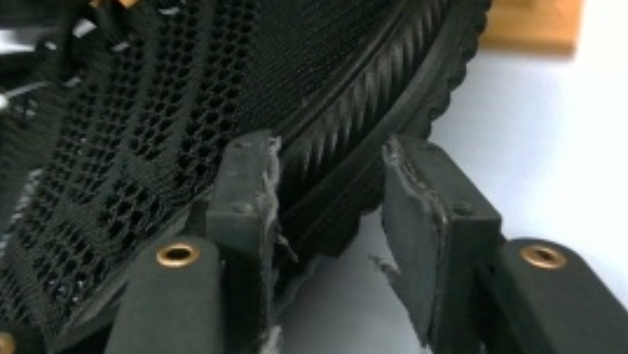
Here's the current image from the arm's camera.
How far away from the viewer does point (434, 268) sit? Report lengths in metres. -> 0.079 m
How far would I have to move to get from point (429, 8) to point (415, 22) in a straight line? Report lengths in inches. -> 0.3 in
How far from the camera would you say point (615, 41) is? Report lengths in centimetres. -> 22.5 cm
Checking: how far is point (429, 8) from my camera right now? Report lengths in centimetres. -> 12.9 cm
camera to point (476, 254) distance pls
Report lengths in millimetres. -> 77 mm
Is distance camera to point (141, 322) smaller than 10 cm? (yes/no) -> yes
